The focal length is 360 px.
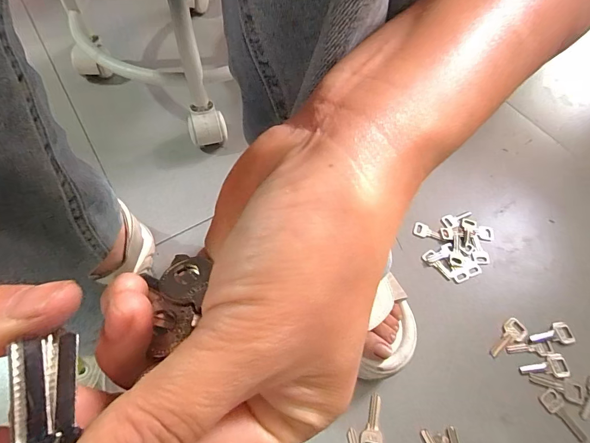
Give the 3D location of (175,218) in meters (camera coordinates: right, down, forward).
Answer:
(-0.151, -0.004, 0.453)

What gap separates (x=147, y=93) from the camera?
566mm

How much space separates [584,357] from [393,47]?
1.414 feet

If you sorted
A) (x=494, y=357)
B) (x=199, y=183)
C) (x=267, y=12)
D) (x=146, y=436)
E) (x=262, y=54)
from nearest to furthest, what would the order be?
(x=146, y=436) < (x=267, y=12) < (x=262, y=54) < (x=494, y=357) < (x=199, y=183)

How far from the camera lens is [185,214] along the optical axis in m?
0.457

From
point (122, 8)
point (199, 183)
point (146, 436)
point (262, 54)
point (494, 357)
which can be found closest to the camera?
point (146, 436)

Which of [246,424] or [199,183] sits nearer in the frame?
[246,424]

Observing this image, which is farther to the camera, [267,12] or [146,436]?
[267,12]

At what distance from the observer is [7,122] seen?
7.08 inches

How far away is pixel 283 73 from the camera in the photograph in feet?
0.635

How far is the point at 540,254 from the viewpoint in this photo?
447 mm

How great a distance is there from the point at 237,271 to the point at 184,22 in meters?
0.404

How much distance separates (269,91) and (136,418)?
7.01 inches

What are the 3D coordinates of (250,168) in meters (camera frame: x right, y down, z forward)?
(-0.013, -0.016, 0.107)

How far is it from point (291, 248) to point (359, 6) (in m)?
0.086

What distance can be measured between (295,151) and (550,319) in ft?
1.447

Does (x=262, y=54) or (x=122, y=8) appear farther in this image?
(x=122, y=8)

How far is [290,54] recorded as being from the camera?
0.182m

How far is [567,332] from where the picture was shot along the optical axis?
38.8 cm

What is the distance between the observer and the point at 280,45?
17.7 cm

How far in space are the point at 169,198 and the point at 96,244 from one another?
19.1cm

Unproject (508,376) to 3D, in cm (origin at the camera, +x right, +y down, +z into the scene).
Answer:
(22.5, 16.4, 36.9)

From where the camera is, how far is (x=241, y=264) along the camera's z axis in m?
0.080
